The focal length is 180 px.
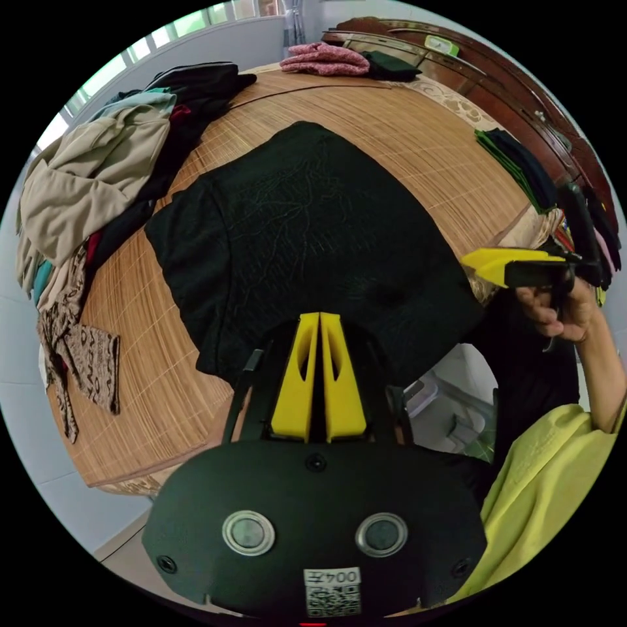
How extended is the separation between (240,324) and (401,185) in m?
0.29

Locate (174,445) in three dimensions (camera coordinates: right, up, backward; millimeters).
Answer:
(-205, -182, -179)

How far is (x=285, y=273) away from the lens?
0.19 m

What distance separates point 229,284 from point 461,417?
3.486 feet

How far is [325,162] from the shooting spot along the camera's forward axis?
217 mm

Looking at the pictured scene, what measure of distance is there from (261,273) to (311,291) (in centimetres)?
5.7

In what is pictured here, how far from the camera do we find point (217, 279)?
18.3cm

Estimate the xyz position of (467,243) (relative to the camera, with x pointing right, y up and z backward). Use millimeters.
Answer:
(248, 124, -225)

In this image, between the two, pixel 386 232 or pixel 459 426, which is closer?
pixel 386 232

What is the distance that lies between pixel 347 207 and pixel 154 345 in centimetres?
32.2

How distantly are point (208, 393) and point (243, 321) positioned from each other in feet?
0.35

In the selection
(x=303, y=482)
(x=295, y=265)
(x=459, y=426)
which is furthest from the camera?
(x=459, y=426)

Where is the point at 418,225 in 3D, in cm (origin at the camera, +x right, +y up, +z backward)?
(13.5, 12.2, -20.1)

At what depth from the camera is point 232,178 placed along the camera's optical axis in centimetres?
20.8

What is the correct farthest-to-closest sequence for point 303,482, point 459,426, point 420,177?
point 459,426 > point 420,177 > point 303,482

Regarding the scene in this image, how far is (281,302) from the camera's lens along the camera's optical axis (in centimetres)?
18.5

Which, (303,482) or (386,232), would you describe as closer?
(303,482)

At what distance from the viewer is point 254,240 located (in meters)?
0.19

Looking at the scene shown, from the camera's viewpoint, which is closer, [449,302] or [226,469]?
[226,469]

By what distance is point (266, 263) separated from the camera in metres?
0.19

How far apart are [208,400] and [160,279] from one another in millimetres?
192

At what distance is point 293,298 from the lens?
0.610 ft

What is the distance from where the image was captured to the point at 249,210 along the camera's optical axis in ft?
0.63
